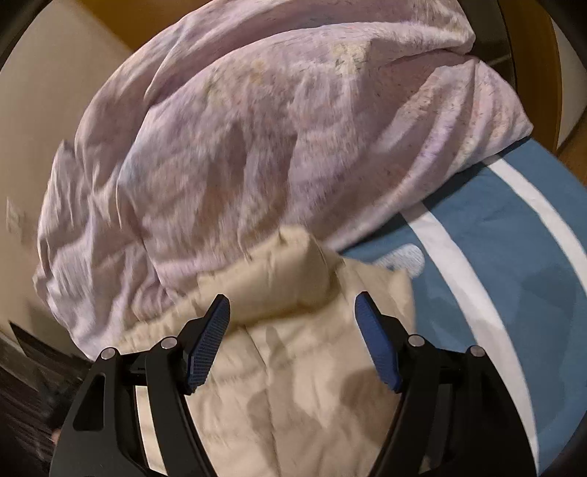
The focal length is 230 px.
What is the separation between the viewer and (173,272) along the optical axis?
284mm

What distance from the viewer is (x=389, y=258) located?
0.664 ft

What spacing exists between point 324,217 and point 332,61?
13.3 centimetres

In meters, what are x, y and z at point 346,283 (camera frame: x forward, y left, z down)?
(0.177, -0.043, 0.036)

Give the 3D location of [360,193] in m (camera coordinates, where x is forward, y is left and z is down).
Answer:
(0.185, -0.057, -0.038)

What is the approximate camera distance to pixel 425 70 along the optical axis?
5.23 inches

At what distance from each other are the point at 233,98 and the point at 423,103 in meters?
0.152

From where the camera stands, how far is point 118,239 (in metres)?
0.296

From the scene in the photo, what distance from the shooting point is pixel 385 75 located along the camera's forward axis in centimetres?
12.6

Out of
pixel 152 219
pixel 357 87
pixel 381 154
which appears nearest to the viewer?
pixel 357 87

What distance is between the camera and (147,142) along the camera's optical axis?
6.36 inches

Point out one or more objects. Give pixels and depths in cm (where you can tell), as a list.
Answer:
- blue cover [514, 275]
- cream puffy coat [293, 386]
- big pink blanket [257, 128]: 15.3 cm
- tan wall [47, 110]

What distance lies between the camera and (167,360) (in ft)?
0.198

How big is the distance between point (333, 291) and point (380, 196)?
0.093m

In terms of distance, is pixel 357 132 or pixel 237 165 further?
pixel 237 165

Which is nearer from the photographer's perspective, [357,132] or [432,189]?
[357,132]

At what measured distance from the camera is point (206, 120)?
150mm
